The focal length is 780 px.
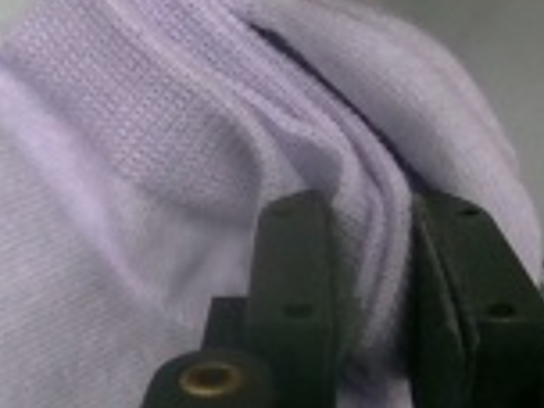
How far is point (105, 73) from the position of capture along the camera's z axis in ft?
0.298

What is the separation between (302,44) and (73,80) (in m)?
0.028

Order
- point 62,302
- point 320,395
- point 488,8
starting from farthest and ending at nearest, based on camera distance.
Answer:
point 488,8, point 62,302, point 320,395

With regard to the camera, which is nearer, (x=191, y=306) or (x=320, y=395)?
(x=320, y=395)

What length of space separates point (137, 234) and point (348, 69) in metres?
0.032

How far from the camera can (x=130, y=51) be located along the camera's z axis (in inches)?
3.59

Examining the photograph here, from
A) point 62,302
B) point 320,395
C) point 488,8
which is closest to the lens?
point 320,395

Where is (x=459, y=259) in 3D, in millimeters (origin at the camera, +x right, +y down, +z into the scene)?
(18, 5, 75)

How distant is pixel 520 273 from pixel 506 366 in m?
0.011

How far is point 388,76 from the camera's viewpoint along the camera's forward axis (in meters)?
0.094

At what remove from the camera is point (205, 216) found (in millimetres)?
94

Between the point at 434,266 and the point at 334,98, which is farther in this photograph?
the point at 334,98

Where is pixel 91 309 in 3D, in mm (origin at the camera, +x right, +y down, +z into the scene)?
(-20, 12, 88)

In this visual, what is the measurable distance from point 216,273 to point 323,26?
32 mm

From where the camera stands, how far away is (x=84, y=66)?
91 millimetres

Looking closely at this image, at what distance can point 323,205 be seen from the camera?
0.088 metres

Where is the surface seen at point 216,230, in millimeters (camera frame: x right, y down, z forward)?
(-7, 3, 94)

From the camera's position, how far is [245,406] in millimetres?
56

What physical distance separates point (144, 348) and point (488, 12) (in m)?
0.097

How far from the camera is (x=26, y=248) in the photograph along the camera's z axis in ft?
0.285

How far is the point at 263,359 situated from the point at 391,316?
1.13 inches

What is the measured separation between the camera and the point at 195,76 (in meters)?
0.092

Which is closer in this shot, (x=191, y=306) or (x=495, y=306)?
(x=495, y=306)
